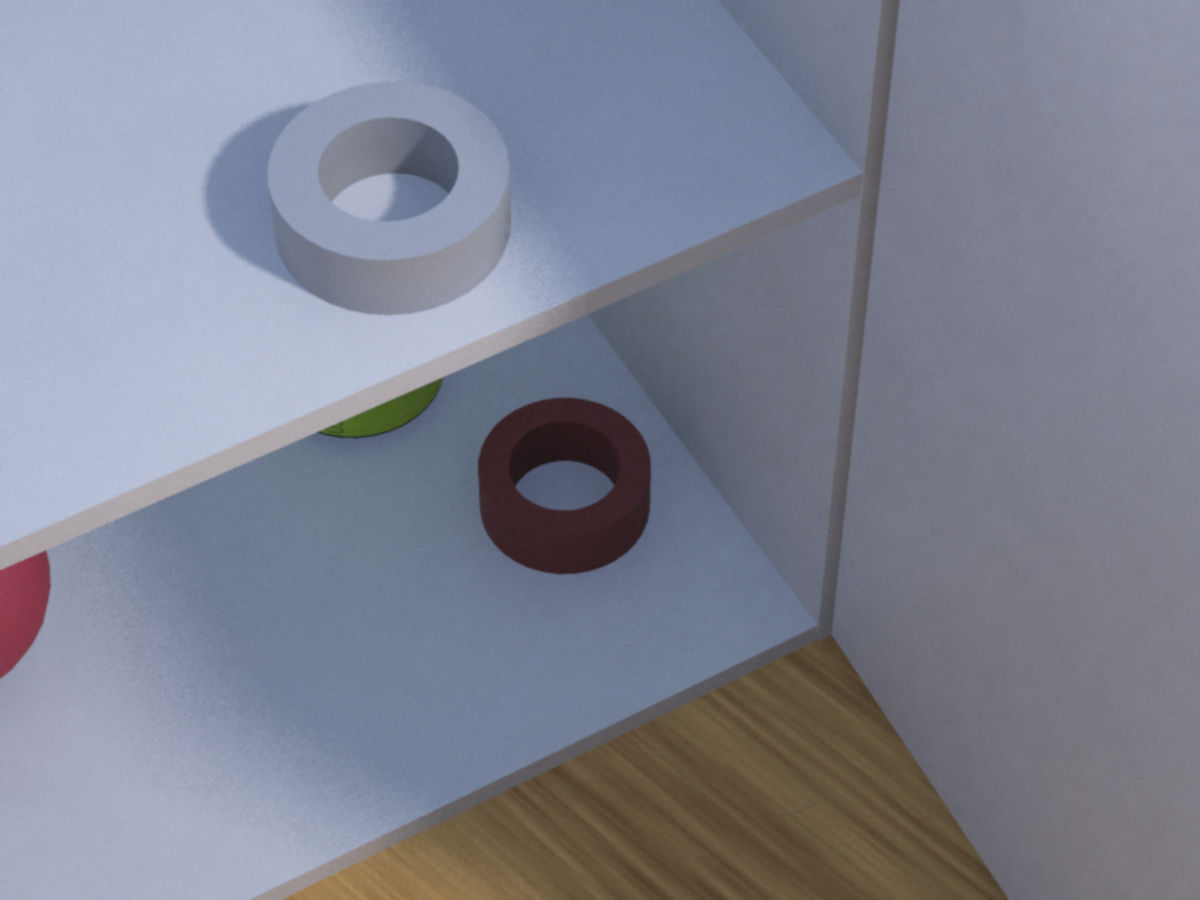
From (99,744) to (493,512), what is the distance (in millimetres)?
128

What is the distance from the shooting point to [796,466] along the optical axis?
84.9cm

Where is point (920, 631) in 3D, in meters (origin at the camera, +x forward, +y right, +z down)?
(0.823, 0.084, 0.048)

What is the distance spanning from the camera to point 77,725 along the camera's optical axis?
0.864 metres

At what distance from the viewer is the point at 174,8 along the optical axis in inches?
30.23

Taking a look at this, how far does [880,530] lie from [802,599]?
7.0 cm

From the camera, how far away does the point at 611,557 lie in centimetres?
89.5

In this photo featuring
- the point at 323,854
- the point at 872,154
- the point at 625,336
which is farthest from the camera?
the point at 625,336

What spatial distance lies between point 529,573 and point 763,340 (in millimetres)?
110

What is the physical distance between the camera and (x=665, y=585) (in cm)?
89.3

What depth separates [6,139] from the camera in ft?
2.431

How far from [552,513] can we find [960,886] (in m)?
0.155

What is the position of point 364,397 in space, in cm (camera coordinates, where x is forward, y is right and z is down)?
(69.7, -5.2, -1.2)

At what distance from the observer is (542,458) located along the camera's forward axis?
36.07 inches

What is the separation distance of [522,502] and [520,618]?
0.033 metres

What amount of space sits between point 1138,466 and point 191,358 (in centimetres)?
21.0

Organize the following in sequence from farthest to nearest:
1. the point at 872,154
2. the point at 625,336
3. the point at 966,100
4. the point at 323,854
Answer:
the point at 625,336, the point at 323,854, the point at 872,154, the point at 966,100

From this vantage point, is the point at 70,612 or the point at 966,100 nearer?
the point at 966,100

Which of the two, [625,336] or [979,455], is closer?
[979,455]

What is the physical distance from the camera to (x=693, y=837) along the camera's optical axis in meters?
0.851

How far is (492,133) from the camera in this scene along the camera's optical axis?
0.716 meters

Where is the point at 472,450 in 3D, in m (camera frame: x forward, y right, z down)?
(0.922, -0.038, 0.000)

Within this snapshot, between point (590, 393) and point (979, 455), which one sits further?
point (590, 393)
